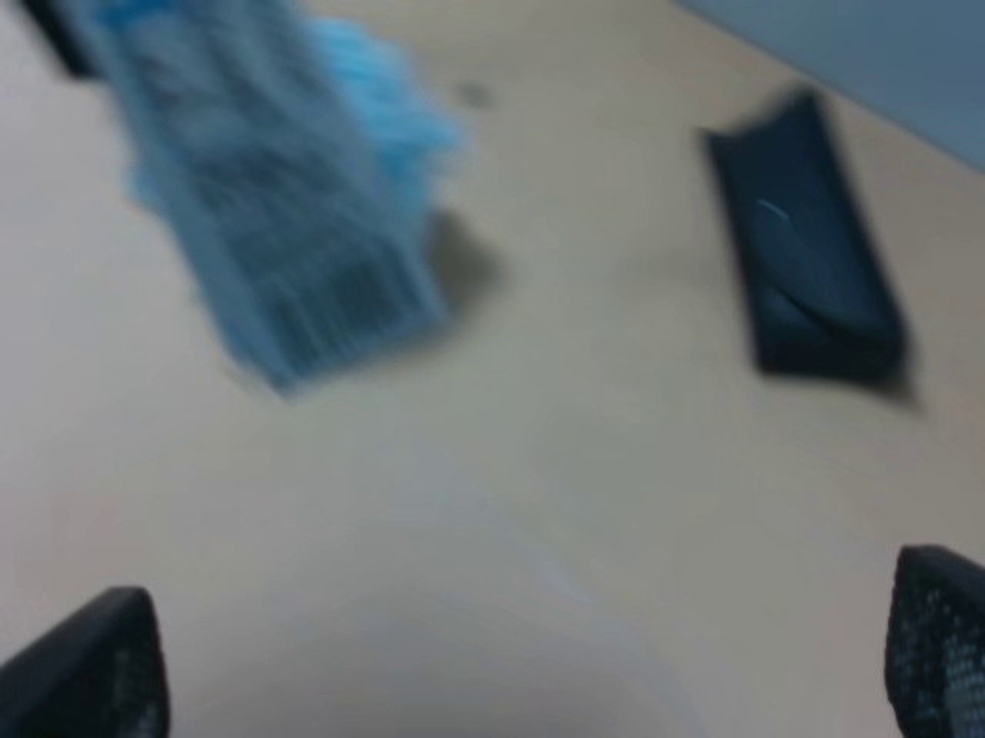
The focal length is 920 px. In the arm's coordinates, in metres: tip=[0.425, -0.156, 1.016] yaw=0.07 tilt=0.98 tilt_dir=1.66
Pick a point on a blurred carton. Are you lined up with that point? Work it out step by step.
Blurred carton: at (277, 199)
Spot straight below the gripper: below the image
Error right in the image ≈ -0.042 m
Error up in the image ≈ 0.080 m
Image right, in the arm's axes = (cos(yaw), sin(yaw)) = (cos(0.07), sin(0.07)) = (0.998, 0.070)
Image up, in the arm's axes = (-sin(yaw), cos(yaw)) = (-0.070, 0.998)
Move = error right · image right + error up · image up = -0.042 · (0.998, 0.070) + 0.080 · (-0.070, 0.998) = (-0.048, 0.077) m
New position = tip + move = (0.425, -0.156) + (-0.048, 0.077) = (0.377, -0.079) m
Length of the move = √((-0.048)² + 0.077²) = 0.091 m
Lined up (within 0.02 m)? 0.091 ≥ 0.02, so no
